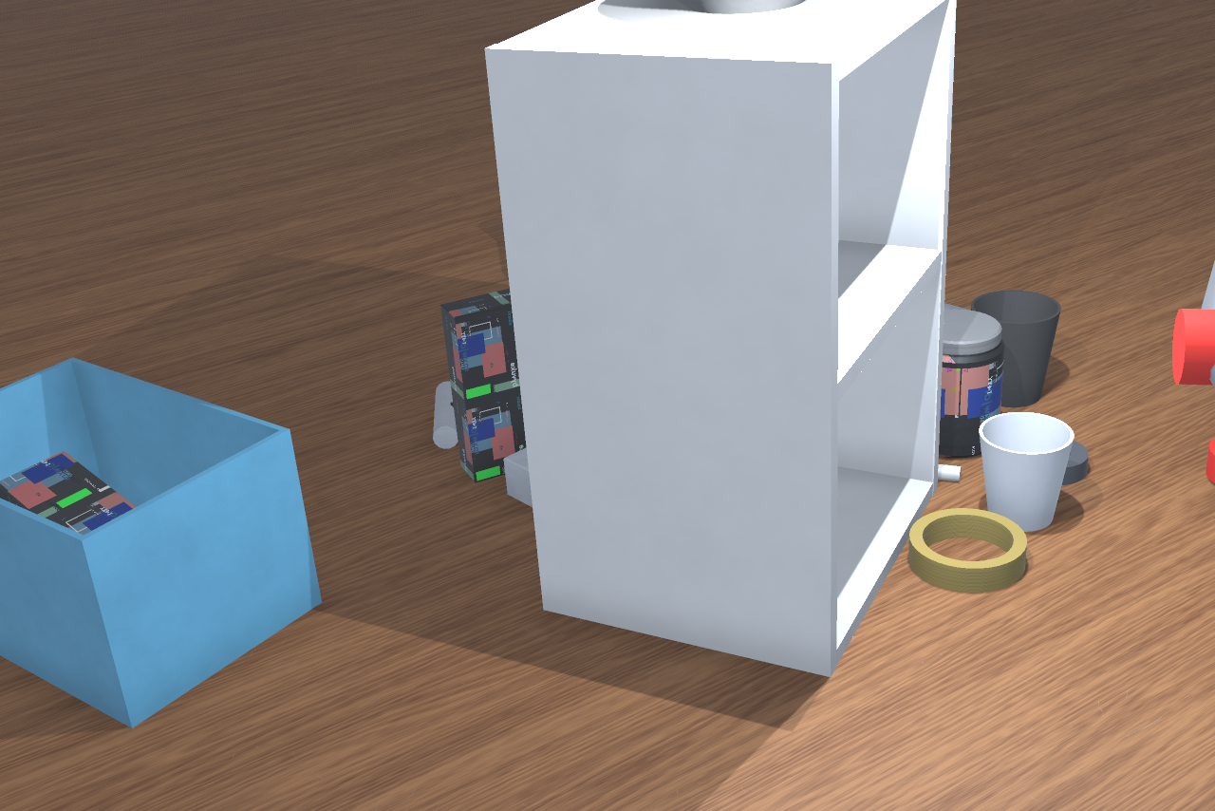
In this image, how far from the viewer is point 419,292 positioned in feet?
6.24

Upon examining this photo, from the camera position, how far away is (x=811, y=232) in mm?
954

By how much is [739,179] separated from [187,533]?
50.7cm

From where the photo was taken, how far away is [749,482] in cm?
106.3

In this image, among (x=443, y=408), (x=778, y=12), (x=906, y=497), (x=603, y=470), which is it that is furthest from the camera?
(x=443, y=408)

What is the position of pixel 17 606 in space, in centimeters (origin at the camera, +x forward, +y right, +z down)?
(114.8, -47.2, 16.1)

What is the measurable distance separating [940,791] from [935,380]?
423 mm

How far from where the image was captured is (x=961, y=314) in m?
1.40

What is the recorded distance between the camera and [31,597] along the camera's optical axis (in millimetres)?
1125

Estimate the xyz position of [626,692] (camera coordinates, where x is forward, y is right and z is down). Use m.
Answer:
(1.107, 0.014, 0.222)

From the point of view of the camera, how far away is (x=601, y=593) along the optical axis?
117.7cm

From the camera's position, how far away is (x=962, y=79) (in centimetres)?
270.6

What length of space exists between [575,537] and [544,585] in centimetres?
6.4

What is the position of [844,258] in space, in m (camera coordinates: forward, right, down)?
(1.230, 0.203, -0.126)

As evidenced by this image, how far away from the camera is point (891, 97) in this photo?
1.20m

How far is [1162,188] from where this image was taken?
207.3cm

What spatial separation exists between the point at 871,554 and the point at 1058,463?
0.18m

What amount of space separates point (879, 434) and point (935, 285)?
0.16 m

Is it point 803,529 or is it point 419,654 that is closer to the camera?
point 803,529

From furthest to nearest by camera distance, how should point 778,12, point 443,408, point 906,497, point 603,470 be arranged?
1. point 443,408
2. point 906,497
3. point 603,470
4. point 778,12

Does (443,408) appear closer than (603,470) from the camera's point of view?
No

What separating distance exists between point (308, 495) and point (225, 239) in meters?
0.85

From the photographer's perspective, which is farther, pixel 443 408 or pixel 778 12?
pixel 443 408
